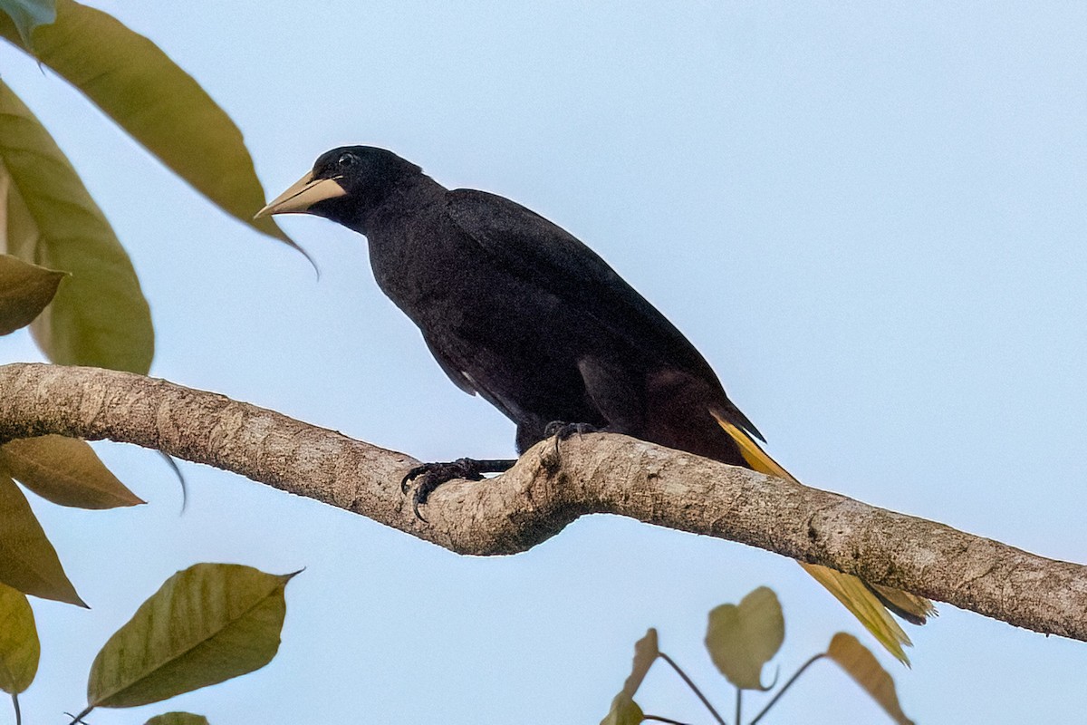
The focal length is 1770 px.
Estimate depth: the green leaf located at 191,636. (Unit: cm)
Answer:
approximately 74.9 centimetres
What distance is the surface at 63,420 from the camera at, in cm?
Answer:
approximately 80.6 centimetres
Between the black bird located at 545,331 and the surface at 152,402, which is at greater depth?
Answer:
the black bird located at 545,331
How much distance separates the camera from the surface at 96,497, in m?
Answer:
approximately 0.809 metres
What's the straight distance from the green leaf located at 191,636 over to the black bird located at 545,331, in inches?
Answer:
approximately 11.4 inches
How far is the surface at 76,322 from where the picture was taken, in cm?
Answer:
approximately 89.2 centimetres
